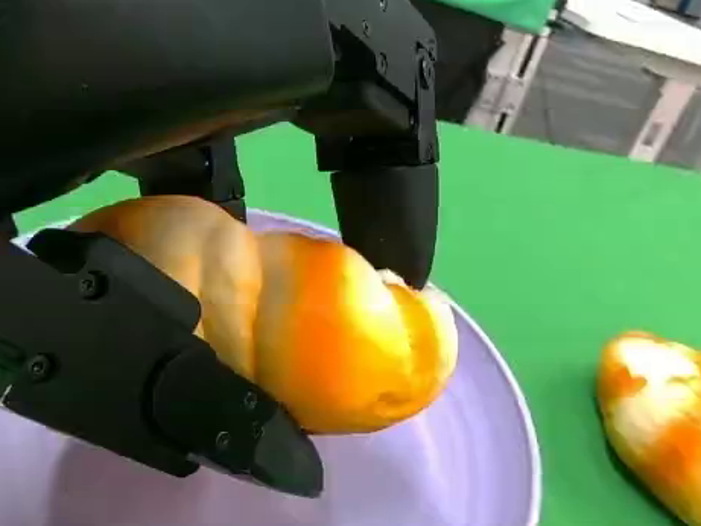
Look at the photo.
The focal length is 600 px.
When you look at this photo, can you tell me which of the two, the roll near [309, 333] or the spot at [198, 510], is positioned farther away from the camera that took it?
the spot at [198, 510]
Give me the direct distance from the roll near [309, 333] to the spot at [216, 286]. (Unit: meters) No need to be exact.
0.02 meters
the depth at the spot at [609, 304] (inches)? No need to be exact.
13 inches
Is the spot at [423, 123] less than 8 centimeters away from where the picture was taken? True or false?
false
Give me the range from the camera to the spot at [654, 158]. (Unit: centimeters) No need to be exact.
119 centimeters
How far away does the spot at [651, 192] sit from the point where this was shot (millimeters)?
510 millimeters
